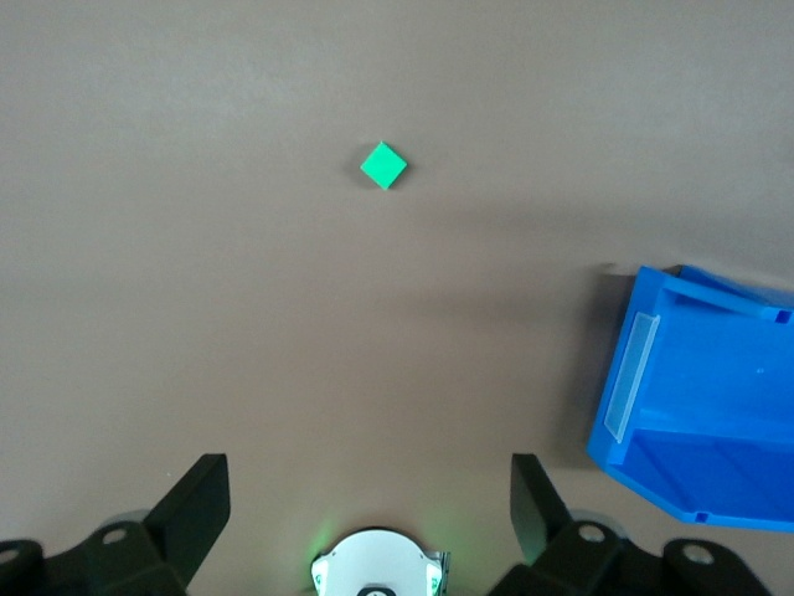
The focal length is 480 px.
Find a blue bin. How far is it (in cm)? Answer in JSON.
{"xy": [692, 428], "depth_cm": 62.7}
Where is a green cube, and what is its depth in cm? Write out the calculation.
Position in the image: (385, 164)
Opposite edges: (370, 154), (396, 176)
Size in pixels = √((396 − 370)² + (176 − 154)²) = 34 px
Actual size ≈ 3.4 cm
Distance = focal length × actual size / size in pixels = 480 × 3.4 / 34 = 48.0 cm
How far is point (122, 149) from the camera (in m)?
0.505
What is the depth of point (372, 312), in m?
0.569
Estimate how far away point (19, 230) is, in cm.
53.1
